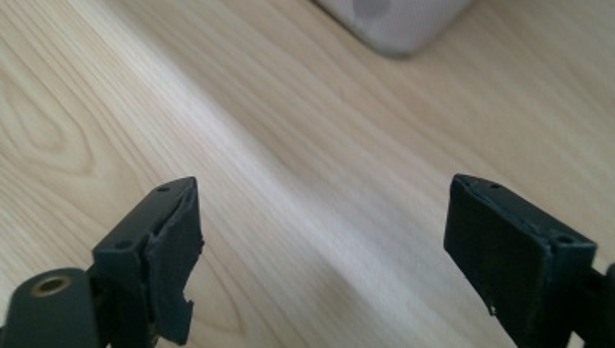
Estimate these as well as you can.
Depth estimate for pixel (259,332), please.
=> About 117 mm
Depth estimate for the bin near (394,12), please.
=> About 161 mm
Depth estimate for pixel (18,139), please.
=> About 121 mm
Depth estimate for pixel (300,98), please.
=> About 159 mm
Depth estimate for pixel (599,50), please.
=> About 234 mm
